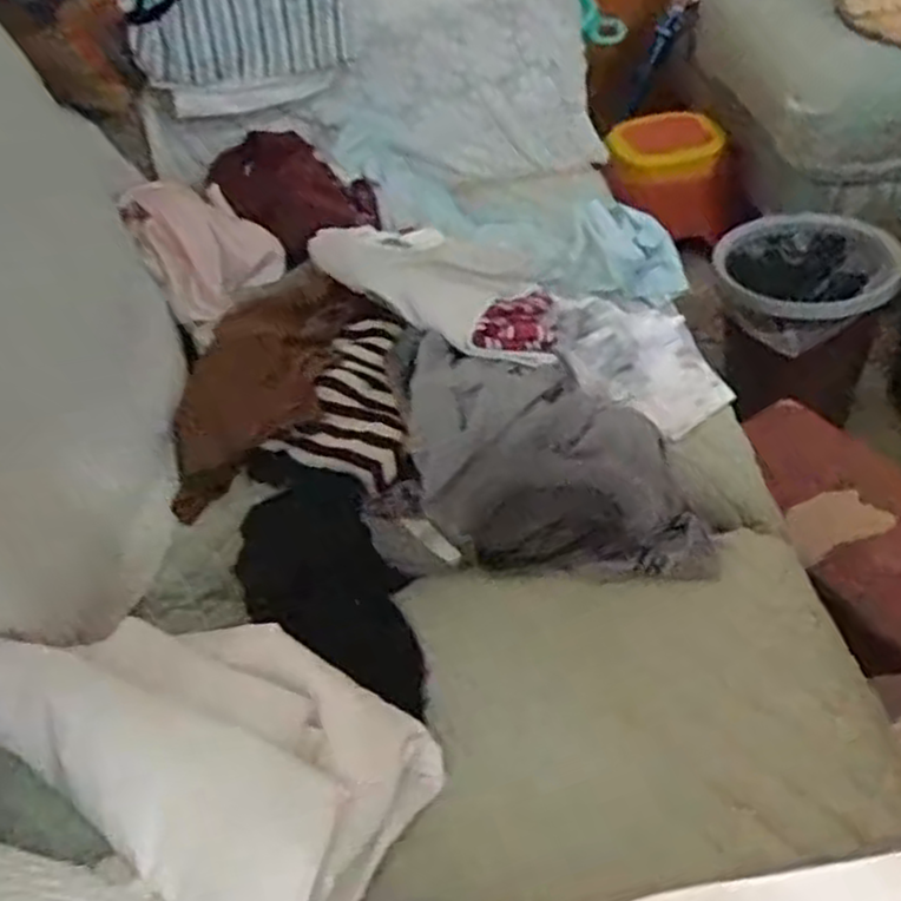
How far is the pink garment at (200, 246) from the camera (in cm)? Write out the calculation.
Endpoints: (138, 185), (215, 321)
Physical span ≈ 16.8 cm
Apparent span = √((215 − 138)² + (321 − 185)²) = 156 px
Focal length ≈ 920 px
Depth = focal length × physical span / apparent span = 920 × 16.8 / 156 = 99.1 cm
